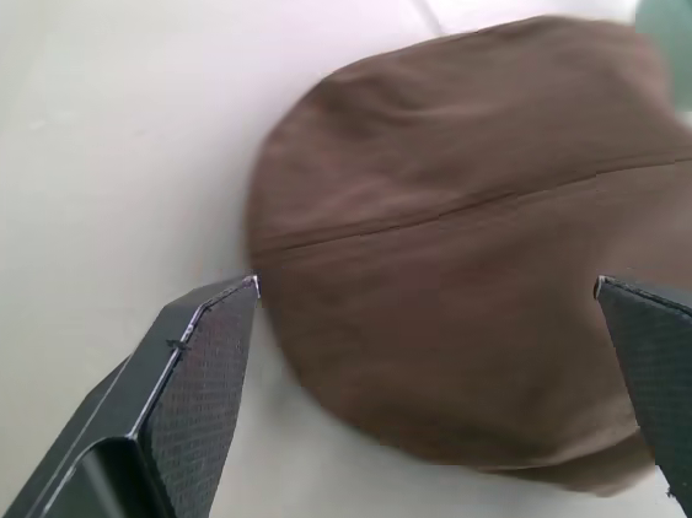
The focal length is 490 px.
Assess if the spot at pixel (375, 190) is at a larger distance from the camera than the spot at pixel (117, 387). yep
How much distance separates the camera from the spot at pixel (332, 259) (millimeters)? around 161 mm
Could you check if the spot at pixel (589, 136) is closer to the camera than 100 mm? nope
